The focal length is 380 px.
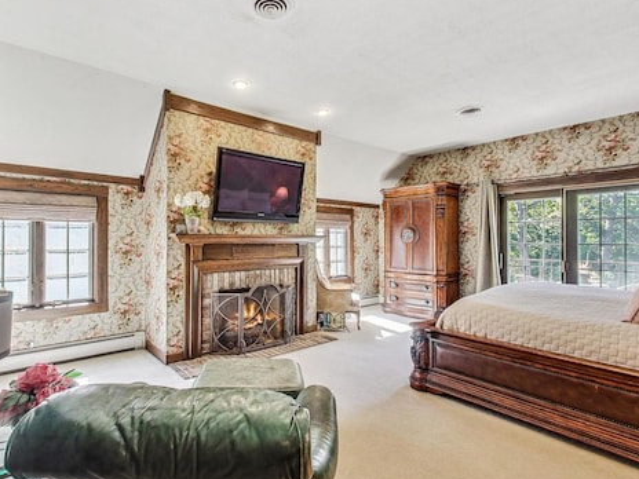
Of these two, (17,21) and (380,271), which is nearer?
(17,21)

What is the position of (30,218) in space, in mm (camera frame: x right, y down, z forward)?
(-2828, -209, 3447)

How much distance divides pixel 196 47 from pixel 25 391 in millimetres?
2387

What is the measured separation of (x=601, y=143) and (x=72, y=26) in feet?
18.1

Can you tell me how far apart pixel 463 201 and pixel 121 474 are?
5.92 m

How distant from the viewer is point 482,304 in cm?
307

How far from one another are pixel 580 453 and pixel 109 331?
4127 millimetres

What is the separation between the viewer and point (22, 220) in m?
3.47

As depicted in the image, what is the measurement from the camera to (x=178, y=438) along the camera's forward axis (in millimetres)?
878

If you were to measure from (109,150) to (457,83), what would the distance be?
3.40m

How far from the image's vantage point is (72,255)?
149 inches

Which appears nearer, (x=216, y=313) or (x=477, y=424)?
(x=477, y=424)

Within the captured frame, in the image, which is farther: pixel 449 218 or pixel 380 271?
pixel 380 271

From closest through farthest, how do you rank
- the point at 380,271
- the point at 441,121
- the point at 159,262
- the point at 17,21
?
the point at 17,21
the point at 159,262
the point at 441,121
the point at 380,271

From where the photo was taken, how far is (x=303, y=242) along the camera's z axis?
4.71 m

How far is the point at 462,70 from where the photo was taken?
3262 mm

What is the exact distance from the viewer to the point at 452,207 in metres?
5.93

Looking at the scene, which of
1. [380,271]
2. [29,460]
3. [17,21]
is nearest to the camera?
[29,460]

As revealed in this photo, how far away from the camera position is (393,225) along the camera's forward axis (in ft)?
20.8

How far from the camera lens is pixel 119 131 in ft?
11.6

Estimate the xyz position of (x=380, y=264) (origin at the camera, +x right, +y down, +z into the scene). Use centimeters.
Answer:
(110, 47, 715)

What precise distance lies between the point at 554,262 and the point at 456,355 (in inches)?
120

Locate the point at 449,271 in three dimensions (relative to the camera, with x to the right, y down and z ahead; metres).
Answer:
(1.91, 0.48, 5.82)
